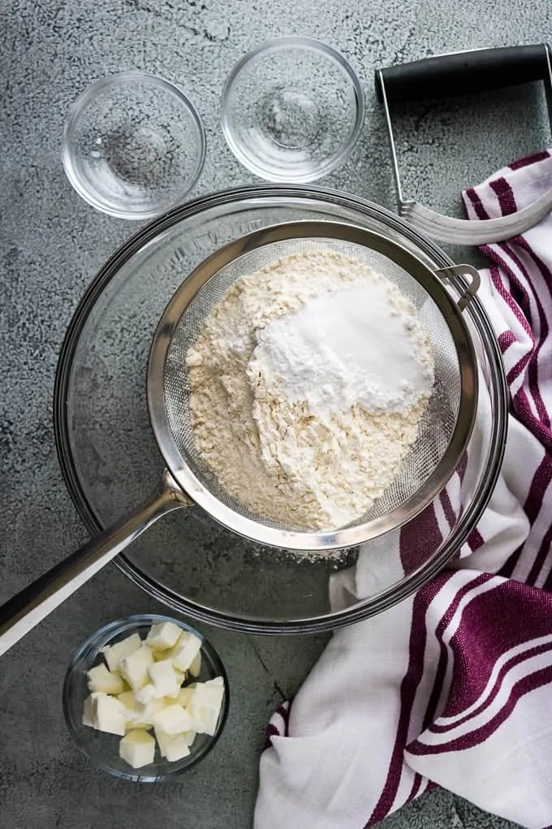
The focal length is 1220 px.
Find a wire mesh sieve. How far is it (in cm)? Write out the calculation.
Position in the image: (433, 420)
Edges: (151, 366), (476, 392)
Apparent span = sqrt((476 - 151)**2 + (392 - 366)**2) = 326 px
Real span ~ 18.2 cm
Depth = focal length * real span / apparent span = 1220 * 18.2 / 326 = 68.1 cm
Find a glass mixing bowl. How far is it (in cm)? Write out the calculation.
Position in the image: (137, 463)
Edges: (131, 241), (339, 626)
Apparent span = sqrt((339 - 131)**2 + (626 - 241)**2) = 438 px
Real span ~ 25.8 cm
Depth = focal length * real span / apparent span = 1220 * 25.8 / 438 = 71.9 cm
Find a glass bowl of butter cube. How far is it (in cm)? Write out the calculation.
Position in the image: (145, 697)
Edges: (126, 779), (166, 616)
Apparent span = sqrt((166 - 126)**2 + (779 - 616)**2) = 168 px
Real span ~ 10.0 cm
Depth = focal length * real span / apparent span = 1220 * 10.0 / 168 = 72.6 cm
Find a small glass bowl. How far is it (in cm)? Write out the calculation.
Position in the image: (111, 742)
Edges: (104, 626), (162, 782)
Apparent span = sqrt((162 - 104)**2 + (782 - 626)**2) = 166 px
Real span ~ 10.1 cm
Depth = focal length * real span / apparent span = 1220 * 10.1 / 166 = 74.2 cm
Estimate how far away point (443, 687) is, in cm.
74.6
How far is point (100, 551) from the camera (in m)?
0.62
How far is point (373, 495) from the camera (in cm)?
67.8
